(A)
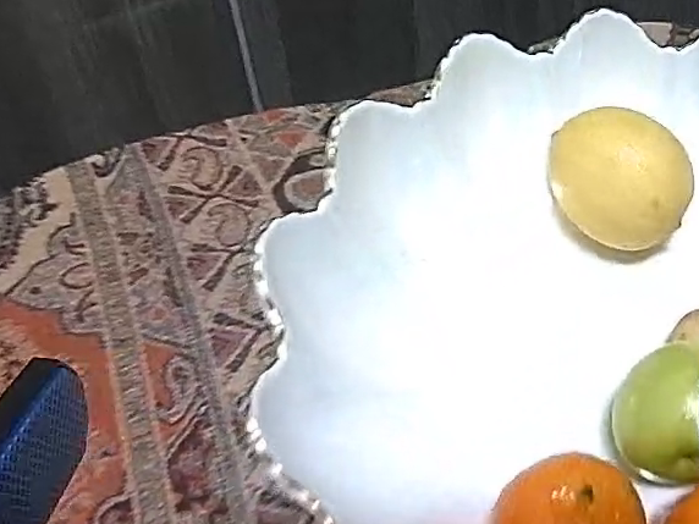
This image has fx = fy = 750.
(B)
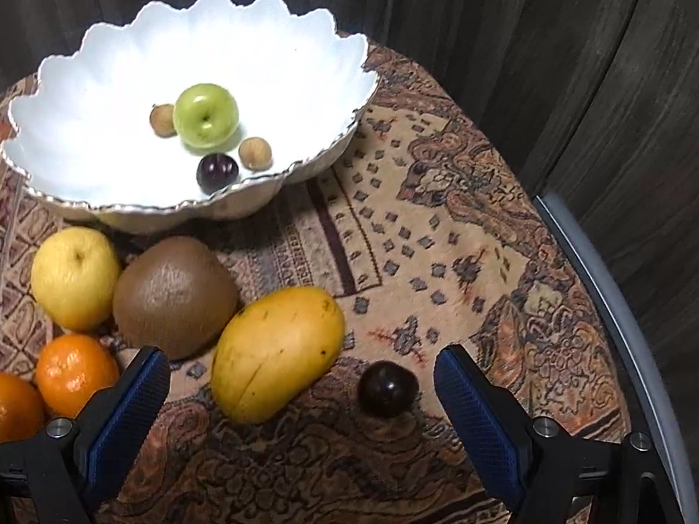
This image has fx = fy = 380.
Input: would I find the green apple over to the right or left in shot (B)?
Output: left
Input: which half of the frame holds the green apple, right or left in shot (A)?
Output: right
